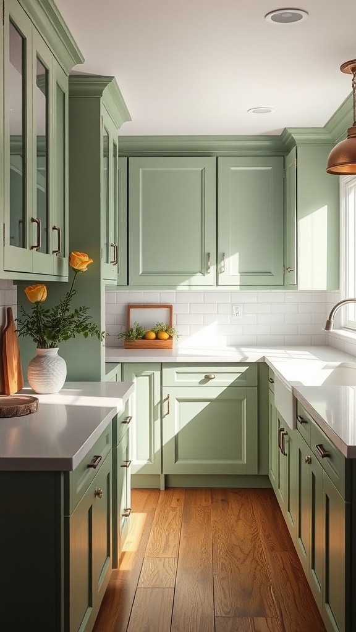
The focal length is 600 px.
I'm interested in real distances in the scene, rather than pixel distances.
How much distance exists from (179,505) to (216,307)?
1544mm

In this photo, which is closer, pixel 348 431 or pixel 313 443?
pixel 348 431

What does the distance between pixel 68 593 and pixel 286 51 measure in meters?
2.37

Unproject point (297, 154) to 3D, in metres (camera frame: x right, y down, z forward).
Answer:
(0.81, -1.09, 4.03)

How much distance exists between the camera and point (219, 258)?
13.9ft

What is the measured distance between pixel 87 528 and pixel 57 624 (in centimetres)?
38

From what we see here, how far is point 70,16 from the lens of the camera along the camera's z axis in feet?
7.82

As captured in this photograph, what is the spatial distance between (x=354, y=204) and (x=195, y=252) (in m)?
1.12

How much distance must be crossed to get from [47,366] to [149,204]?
196 cm

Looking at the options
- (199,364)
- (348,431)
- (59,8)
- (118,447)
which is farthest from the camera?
(199,364)

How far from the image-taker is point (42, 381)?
2.61 m

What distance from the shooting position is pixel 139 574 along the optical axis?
2.90 meters

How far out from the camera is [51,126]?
251cm

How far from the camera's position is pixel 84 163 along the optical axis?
303 centimetres

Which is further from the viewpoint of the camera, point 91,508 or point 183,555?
point 183,555

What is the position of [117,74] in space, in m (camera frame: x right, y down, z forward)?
(-0.31, -1.22, 3.01)

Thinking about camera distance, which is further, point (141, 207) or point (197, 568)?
point (141, 207)

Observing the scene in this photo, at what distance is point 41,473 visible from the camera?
68.2 inches

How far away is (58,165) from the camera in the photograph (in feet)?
8.98

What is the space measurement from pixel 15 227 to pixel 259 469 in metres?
2.66

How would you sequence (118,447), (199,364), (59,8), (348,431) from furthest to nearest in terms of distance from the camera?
(199,364) → (118,447) → (59,8) → (348,431)

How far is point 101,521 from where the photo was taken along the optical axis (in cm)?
237

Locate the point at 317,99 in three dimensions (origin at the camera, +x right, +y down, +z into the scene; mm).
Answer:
(797, -1234, 3395)
